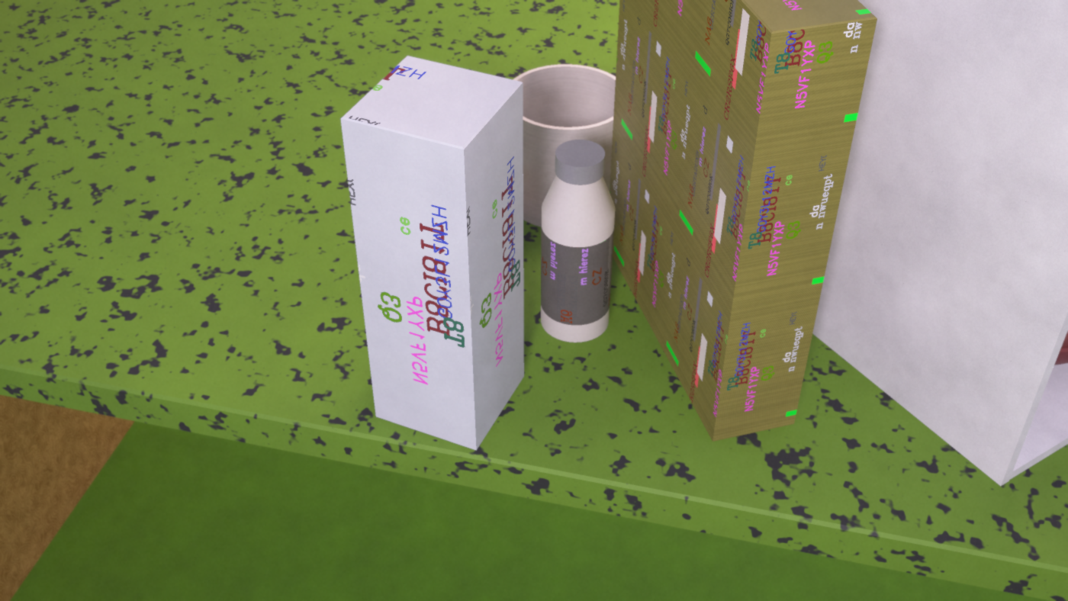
Where along the depth axis is the box at (440, 244), counting from the camera?
24.7 inches

The bottle at (577, 245) — depth?
29.2 inches

How far away from the viewer does the point at (492, 253) sit?
25.8 inches

What's the distance to the point at (172, 563) from the camera position?
62.0 inches

Relative to the point at (394, 94), how far back does the point at (466, 59) sit?
18.1 inches

Tell me the distance from the camera to the point at (644, 204).
30.3 inches

Can you tell how far the point at (516, 179) is from the camera?
26.0 inches

What distance is the point at (851, 44) from the camera at?
22.3 inches

